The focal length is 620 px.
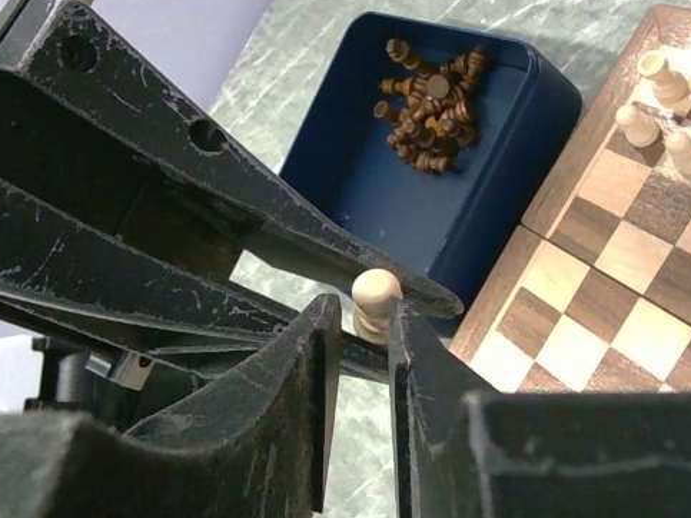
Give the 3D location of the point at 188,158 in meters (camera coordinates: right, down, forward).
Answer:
(-0.037, -0.024, 0.148)

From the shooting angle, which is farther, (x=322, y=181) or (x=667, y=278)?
(x=322, y=181)

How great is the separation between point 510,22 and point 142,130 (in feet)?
1.175

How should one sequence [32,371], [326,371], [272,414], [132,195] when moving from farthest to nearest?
[32,371] → [132,195] → [326,371] → [272,414]

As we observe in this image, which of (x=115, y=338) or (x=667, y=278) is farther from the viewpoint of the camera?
(x=667, y=278)

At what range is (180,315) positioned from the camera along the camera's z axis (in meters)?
0.148

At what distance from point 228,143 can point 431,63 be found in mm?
332

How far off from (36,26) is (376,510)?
36.8 centimetres

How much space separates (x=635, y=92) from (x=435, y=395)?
0.980 feet

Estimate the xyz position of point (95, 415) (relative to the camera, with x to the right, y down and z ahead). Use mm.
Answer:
(-191, 119, 494)

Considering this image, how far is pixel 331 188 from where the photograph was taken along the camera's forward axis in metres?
0.515

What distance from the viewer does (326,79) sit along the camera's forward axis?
18.65 inches

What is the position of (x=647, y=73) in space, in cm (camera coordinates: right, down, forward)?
(14.7, -9.0, 28.7)

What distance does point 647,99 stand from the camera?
1.037 ft

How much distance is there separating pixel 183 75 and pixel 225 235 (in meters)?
0.583

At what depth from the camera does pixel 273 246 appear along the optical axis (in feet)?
0.553

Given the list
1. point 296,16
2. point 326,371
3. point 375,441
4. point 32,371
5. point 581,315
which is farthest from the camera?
point 296,16

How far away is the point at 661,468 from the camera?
3.2 centimetres

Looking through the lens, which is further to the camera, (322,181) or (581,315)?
(322,181)

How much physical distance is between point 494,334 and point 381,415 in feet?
0.392

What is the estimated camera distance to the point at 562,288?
0.327 m

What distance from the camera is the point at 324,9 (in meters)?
0.605

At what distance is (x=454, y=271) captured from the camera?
36.1cm
